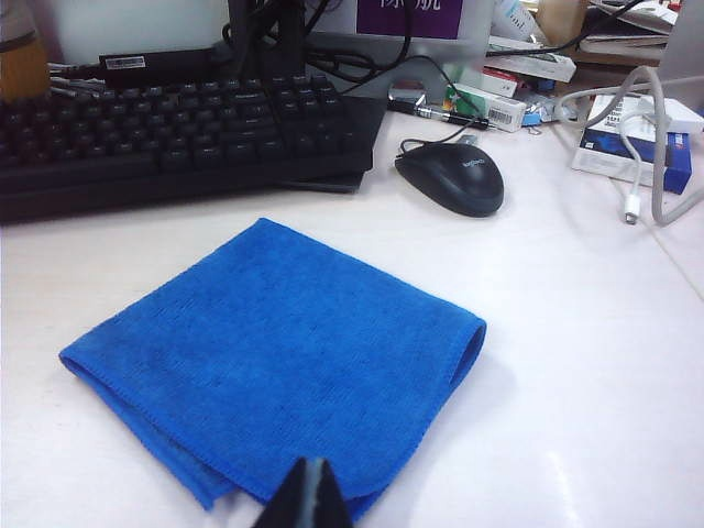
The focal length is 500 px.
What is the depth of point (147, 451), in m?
0.228
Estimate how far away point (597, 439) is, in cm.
24.2
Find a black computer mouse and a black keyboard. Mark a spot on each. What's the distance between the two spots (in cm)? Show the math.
Black computer mouse: at (450, 177), depth ≈ 39.4 cm
Black keyboard: at (177, 133), depth ≈ 40.2 cm
Difference across the image ≈ 22.1 cm
Depth difference = 40.2 - 39.4 = 0.8 cm
Distance = √(difference across the image² + depth difference²) = √(22.1² + 0.8²) = 22.1 cm
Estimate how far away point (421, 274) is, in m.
0.339
